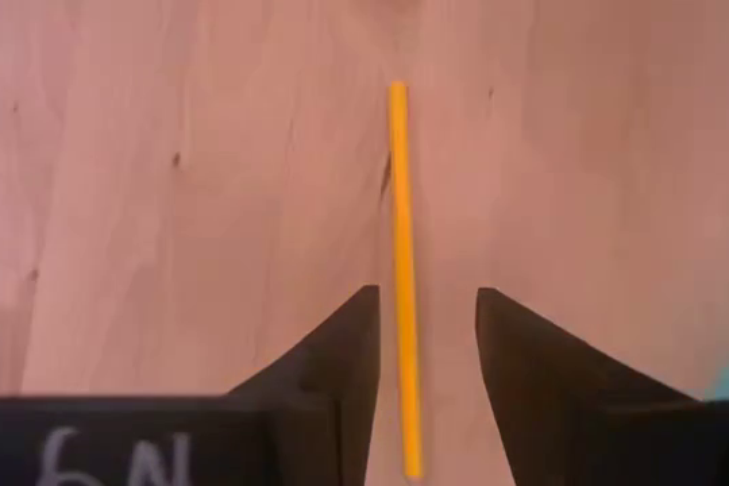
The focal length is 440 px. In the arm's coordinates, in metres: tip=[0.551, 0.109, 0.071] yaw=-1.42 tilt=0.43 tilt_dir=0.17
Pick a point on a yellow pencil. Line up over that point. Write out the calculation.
Yellow pencil: at (401, 270)
Where the gripper would land: (418, 302)
Gap right in the picture ≈ -0.007 m
Gap up in the picture ≈ 0.013 m
Picture right, in the arm's axes = (cos(yaw), sin(yaw)) = (cos(-1.42), sin(-1.42)) = (0.150, -0.989)
Picture up, in the arm's axes = (-sin(yaw), cos(yaw)) = (0.989, 0.150)
Move = gap right * picture right + gap up * picture up = -0.007 * (0.150, -0.989) + 0.013 * (0.989, 0.150) = (0.012, 0.009) m
New position = tip + move = (0.551, 0.109) + (0.012, 0.009) = (0.563, 0.118) m
Distance to move = sqrt(0.012^2 + 0.009^2) = 0.015 m
Lined up already (within 0.02 m)? 0.015 < 0.02, so yes
